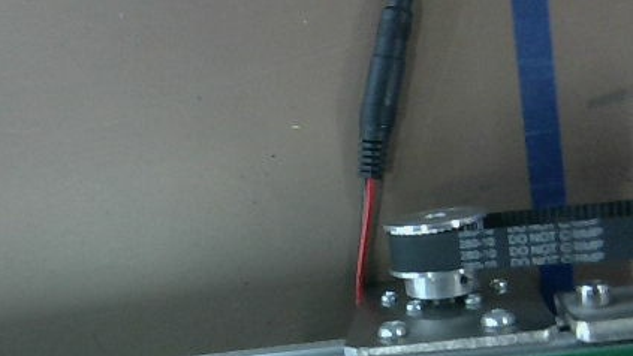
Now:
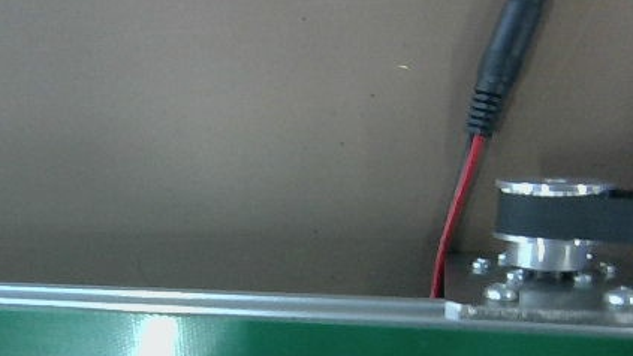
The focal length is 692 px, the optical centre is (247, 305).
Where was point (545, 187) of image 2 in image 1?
[423, 226]
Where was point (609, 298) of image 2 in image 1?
[486, 321]
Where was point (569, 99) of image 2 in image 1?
[447, 132]
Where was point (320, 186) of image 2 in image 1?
[243, 243]
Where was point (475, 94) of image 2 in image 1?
[361, 143]
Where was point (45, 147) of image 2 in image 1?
out of view
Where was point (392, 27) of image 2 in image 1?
[279, 93]
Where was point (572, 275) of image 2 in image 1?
[464, 299]
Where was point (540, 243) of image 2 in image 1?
[430, 275]
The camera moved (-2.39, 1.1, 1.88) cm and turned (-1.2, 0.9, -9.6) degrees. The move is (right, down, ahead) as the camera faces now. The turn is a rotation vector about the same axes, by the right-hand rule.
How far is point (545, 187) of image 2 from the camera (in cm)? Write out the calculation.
Match in image 1: (423, 226)
Lens distortion: small
Without the rotation = (423, 226) rotated by (1.2, -0.9, 9.6) degrees = (424, 241)
Shift in x = 424 - 545 = -121 px
Pixels from centre = 424 - 247 = 177 px
Depth = (focal length * move right - pixels from centre * move ahead) / shift = (692 * (-2.39) - 177 * 1.88) / (-121) = (-1653.88 - 332.76) / (-121) = -1986.64 / (-121) = 16.4 cm
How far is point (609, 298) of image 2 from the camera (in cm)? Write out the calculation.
Match in image 1: (486, 321)
Lens distortion: small
Without the rotation = (486, 321) rotated by (1.2, -0.9, 9.6) degrees = (469, 345)
Shift in x = 469 - 609 = -140 px
Pixels from centre = 469 - 247 = 222 px
Depth = (focal length * move right - pixels from centre * move ahead) / shift = (692 * (-2.39) - 222 * 1.88) / (-140) = (-1653.88 - 417.36) / (-140) = -2071.24 / (-140) = 14.8 cm
